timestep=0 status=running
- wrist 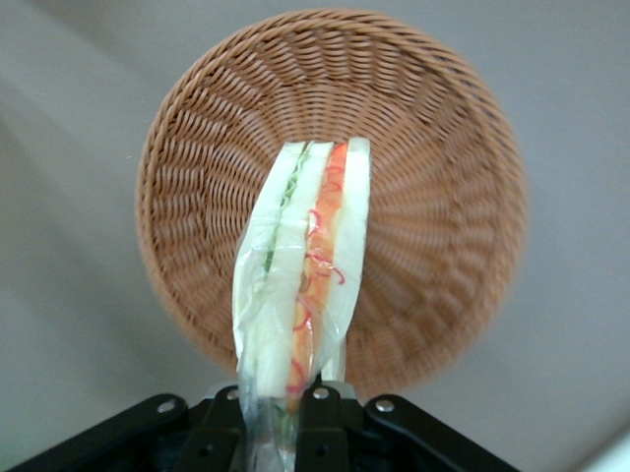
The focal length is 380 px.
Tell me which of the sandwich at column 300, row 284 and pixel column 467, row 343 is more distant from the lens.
pixel column 467, row 343
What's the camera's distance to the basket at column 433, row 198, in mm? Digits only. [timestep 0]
305
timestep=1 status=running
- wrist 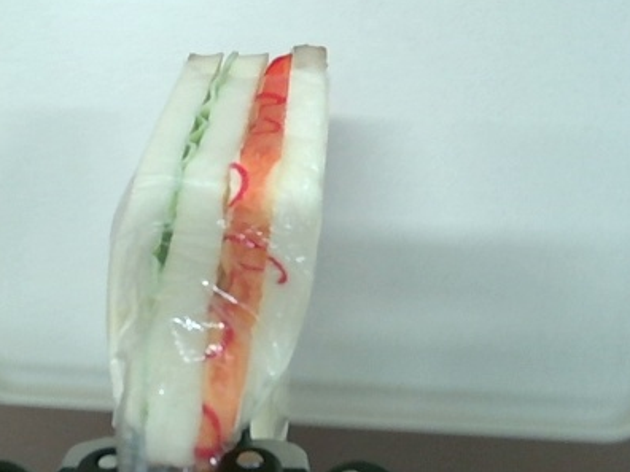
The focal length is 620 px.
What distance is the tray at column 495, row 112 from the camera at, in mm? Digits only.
315
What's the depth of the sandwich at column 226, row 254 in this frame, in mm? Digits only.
127
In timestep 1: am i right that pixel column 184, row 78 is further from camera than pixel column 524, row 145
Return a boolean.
false
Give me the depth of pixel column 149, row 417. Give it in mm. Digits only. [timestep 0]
104
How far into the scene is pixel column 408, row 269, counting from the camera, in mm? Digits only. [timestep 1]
327
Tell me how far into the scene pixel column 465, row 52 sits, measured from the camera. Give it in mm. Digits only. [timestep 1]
308
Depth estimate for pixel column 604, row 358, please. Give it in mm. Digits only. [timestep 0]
317
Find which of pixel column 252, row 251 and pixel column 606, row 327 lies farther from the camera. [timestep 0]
pixel column 606, row 327
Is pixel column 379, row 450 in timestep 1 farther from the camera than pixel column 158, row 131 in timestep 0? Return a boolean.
true
